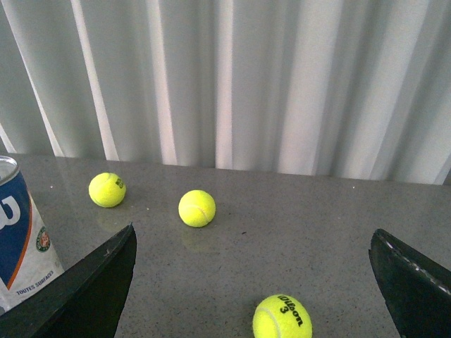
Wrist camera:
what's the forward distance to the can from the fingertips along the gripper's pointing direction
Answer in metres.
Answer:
Around 0.121 meters.
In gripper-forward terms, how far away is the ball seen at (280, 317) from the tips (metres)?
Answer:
Around 0.106 meters.
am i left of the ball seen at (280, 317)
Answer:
Yep.
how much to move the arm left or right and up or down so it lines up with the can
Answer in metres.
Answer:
Left 0.207 meters, down 0.153 meters.
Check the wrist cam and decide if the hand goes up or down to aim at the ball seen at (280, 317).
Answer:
Down.
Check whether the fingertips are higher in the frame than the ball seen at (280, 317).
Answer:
Yep.
